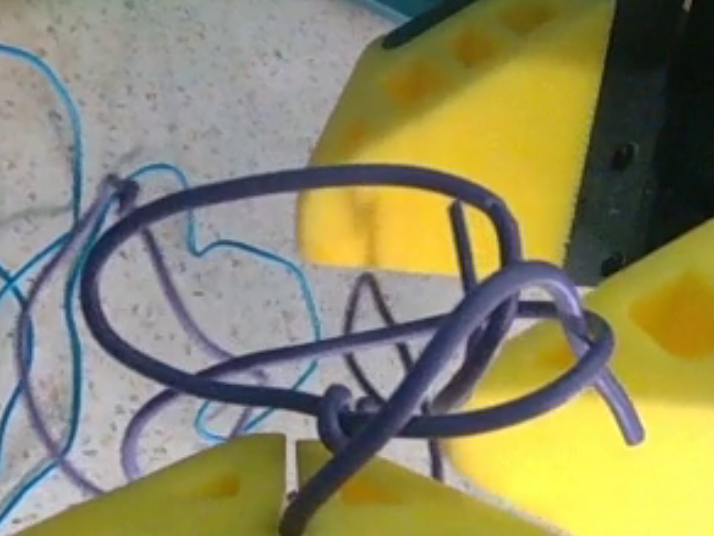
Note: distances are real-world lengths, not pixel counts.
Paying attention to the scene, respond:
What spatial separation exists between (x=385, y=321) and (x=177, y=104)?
123 mm

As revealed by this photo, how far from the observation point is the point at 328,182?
134 mm

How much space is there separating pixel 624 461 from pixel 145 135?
0.22 meters

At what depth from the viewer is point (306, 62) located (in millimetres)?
370

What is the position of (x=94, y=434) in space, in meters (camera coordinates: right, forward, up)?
(-0.074, 0.269, -0.046)

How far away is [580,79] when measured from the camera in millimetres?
160

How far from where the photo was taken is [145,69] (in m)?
0.30

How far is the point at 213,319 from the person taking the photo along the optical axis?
0.31 m

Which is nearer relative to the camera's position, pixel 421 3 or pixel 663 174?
pixel 663 174

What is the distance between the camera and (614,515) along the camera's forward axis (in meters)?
0.12

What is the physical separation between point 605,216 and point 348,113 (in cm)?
5.6

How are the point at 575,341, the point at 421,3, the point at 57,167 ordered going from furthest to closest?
the point at 421,3 > the point at 57,167 > the point at 575,341

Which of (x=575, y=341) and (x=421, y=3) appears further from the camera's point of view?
(x=421, y=3)

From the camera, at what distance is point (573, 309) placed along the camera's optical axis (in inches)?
4.16

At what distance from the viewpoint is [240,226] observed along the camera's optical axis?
0.33 m

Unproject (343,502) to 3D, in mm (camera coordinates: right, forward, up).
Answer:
(-1, 79, -19)

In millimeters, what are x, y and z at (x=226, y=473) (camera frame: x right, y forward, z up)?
(-11, 84, -17)

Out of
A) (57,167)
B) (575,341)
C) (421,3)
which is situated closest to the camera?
(575,341)

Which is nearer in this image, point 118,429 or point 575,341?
point 575,341

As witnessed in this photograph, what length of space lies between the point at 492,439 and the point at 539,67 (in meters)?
0.07

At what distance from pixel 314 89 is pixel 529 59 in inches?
8.96

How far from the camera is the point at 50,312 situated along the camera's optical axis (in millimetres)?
263
